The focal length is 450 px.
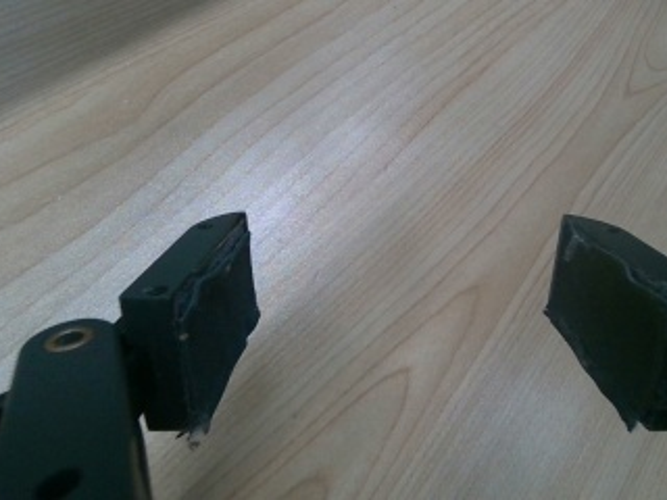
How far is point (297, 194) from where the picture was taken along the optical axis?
0.518ft

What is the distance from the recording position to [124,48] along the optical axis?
16.7 cm

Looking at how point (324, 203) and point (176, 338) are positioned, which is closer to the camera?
point (176, 338)

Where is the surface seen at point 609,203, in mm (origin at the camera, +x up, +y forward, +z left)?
(20, 182, -118)

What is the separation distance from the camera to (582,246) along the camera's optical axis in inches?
3.45

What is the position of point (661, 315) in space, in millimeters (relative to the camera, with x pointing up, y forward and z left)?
(-11, 68, -53)

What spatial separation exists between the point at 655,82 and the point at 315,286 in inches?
8.20

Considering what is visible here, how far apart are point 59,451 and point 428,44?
0.640 ft

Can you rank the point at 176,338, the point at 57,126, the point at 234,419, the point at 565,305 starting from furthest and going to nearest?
the point at 57,126
the point at 234,419
the point at 565,305
the point at 176,338

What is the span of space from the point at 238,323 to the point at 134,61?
0.12 meters

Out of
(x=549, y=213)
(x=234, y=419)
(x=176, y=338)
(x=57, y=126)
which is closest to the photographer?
(x=176, y=338)

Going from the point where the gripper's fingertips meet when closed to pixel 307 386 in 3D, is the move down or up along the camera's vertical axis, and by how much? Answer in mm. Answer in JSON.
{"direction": "down", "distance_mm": 45}

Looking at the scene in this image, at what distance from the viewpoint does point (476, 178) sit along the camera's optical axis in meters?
0.17

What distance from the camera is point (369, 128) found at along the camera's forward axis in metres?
0.17

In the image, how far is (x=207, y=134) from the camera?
160 mm

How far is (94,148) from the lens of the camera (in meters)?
0.15

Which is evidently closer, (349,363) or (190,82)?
(349,363)

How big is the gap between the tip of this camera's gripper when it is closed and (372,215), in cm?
5.4

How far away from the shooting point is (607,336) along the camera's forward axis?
0.267 feet

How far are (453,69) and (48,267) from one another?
0.547 feet

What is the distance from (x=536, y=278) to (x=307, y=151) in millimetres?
97

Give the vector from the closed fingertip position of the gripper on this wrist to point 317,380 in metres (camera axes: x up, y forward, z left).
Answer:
(-0.044, 0.030, 0.019)

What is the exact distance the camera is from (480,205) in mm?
170

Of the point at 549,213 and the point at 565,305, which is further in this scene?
the point at 549,213

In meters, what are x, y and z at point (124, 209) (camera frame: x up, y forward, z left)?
(0.013, 0.146, 0.064)

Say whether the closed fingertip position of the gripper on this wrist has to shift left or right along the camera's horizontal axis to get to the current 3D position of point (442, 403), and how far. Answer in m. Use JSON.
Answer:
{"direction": "right", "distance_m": 0.020}

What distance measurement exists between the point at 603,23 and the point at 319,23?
154mm
